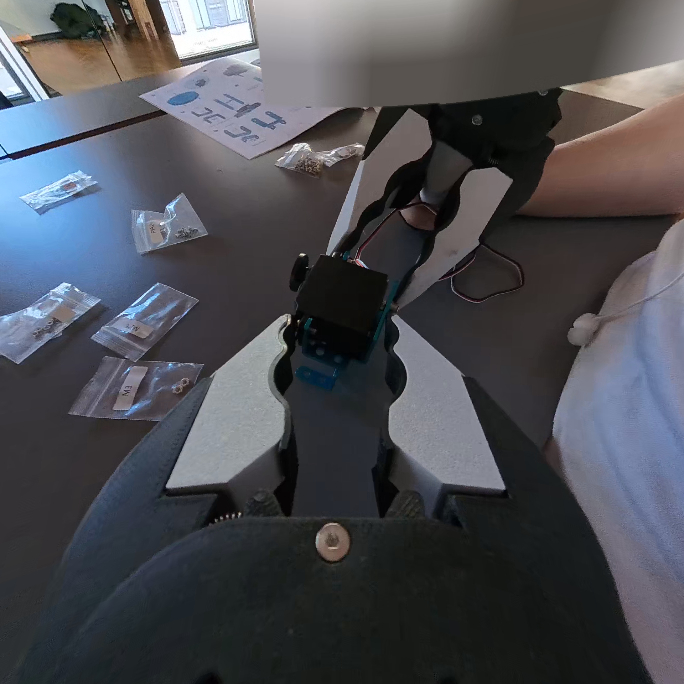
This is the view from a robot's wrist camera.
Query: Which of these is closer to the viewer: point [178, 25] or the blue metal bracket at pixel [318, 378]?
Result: blue metal bracket at pixel [318, 378]
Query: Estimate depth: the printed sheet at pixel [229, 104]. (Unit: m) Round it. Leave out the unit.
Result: 0.42
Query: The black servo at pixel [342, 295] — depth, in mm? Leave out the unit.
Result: 139
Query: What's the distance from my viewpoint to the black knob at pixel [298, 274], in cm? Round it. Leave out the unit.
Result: 15
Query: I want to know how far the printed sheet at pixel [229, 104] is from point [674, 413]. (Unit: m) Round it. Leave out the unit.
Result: 0.57
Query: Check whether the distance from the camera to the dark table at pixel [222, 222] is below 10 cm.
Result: Nope
